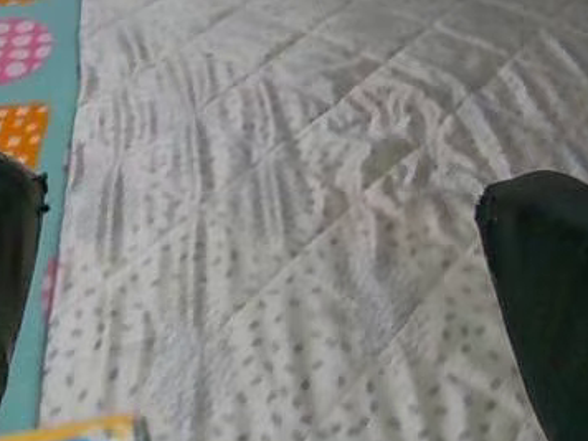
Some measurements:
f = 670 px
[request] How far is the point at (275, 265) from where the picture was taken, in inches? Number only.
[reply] 21.0
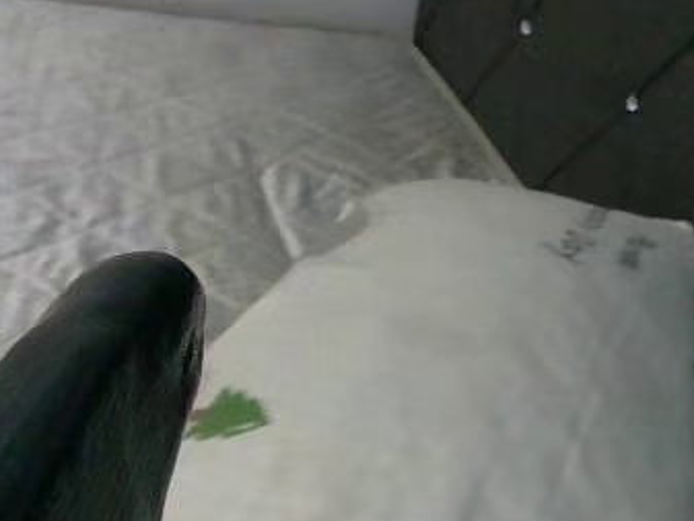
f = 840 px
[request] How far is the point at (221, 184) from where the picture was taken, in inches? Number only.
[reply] 35.9
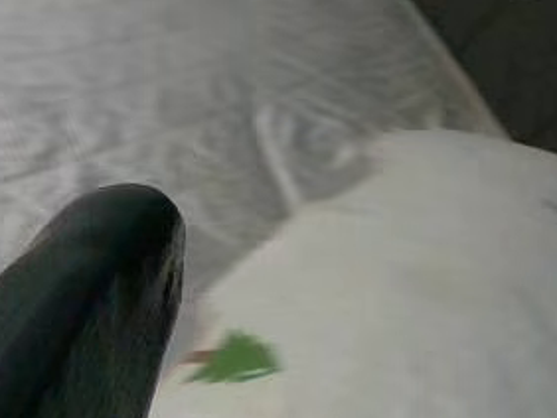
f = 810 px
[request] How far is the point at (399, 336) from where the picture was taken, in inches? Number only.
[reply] 15.9
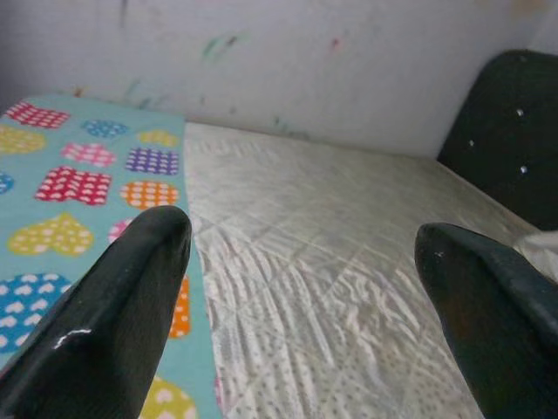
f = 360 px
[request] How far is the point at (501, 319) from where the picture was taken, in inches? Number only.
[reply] 2.6
